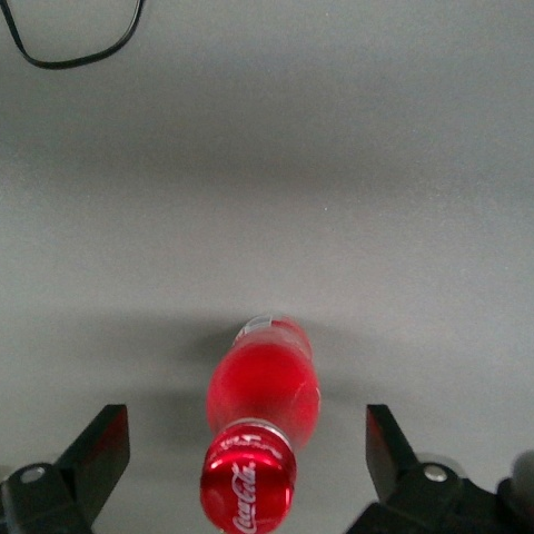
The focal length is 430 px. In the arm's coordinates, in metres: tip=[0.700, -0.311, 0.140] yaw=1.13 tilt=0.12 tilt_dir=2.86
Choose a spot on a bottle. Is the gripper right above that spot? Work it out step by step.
Bottle: at (265, 394)
Going straight down, the gripper lands at: (241, 414)
Offset right in the image ≈ 0.010 m
Offset up in the image ≈ 0.008 m
Image right, in the arm's axes = (cos(yaw), sin(yaw)) = (cos(1.13), sin(1.13)) = (0.427, 0.904)
Image up, in the arm's axes = (-sin(yaw), cos(yaw)) = (-0.904, 0.427)
Move = offset right × image right + offset up × image up = 0.010 × (0.427, 0.904) + 0.008 × (-0.904, 0.427) = (-0.003, 0.012) m
New position = tip + move = (0.700, -0.311) + (-0.003, 0.012) = (0.697, -0.299) m
Distance to move = √((-0.003)² + 0.012²) = 0.012 m
Lined up (within 0.02 m)? 0.012 < 0.02, so yes
